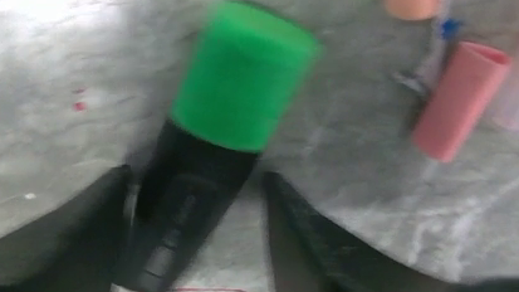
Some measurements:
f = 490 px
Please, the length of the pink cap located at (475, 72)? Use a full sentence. From one end to the other, the pink cap located at (475, 72) is roughly 3.1 centimetres.
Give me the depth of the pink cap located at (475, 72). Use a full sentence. From where the picture was taken, the pink cap located at (475, 72) is about 11.8 centimetres away.
